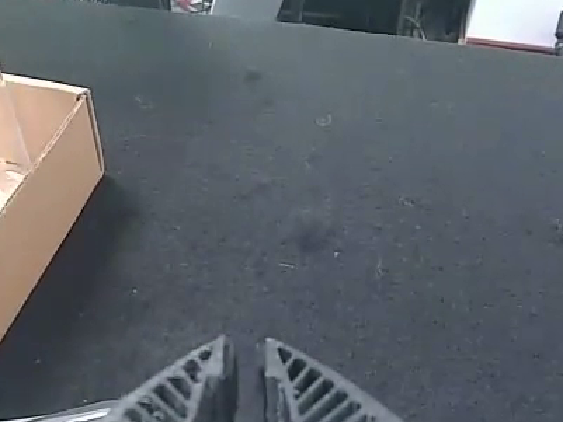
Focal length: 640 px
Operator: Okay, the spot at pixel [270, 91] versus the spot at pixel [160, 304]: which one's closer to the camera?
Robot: the spot at pixel [160, 304]
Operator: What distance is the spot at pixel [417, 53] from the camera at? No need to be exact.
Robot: 39 cm
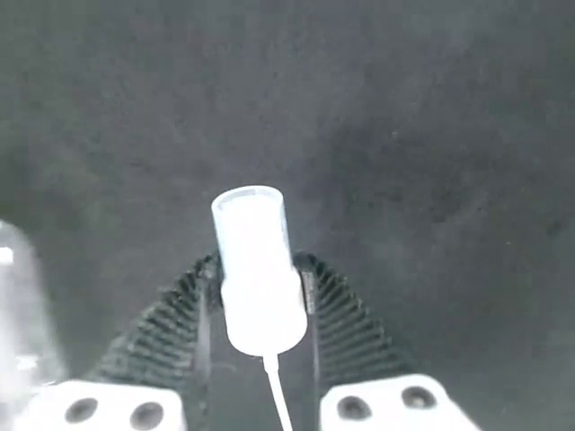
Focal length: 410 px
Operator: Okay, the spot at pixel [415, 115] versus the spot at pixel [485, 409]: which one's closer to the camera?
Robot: the spot at pixel [415, 115]
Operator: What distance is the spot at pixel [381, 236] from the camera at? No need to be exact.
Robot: 18 cm
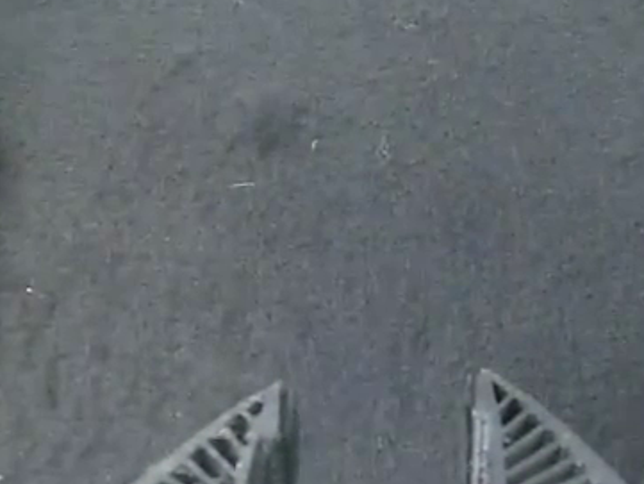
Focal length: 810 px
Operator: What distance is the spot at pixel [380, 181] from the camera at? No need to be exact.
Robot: 24 cm
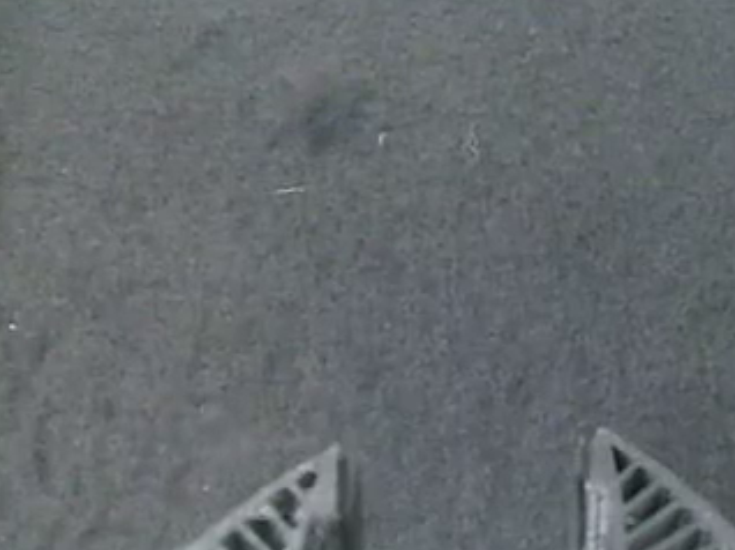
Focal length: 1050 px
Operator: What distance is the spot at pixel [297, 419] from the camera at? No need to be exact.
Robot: 22 cm
